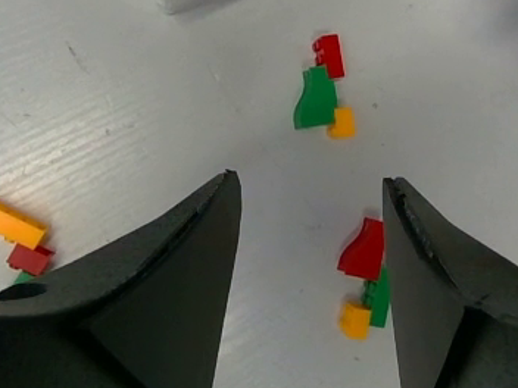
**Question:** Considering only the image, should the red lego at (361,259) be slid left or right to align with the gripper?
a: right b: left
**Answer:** b

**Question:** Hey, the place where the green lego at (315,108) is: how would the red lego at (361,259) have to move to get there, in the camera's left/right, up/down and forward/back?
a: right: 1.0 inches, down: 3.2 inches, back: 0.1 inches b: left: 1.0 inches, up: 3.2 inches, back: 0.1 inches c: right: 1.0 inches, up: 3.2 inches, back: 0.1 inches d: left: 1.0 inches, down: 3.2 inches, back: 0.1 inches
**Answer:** b

